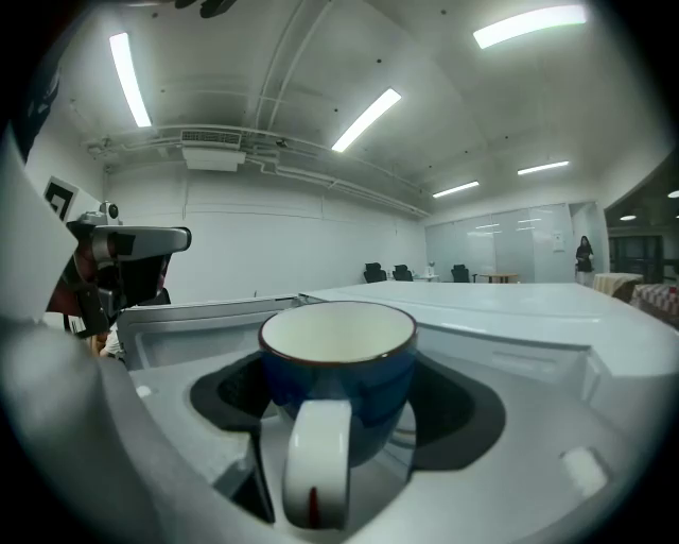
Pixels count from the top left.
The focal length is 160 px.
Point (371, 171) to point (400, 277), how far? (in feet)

9.8 ft

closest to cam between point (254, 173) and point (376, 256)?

point (254, 173)

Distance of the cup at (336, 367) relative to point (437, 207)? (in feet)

20.7 ft

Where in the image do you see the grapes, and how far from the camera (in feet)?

not in this picture

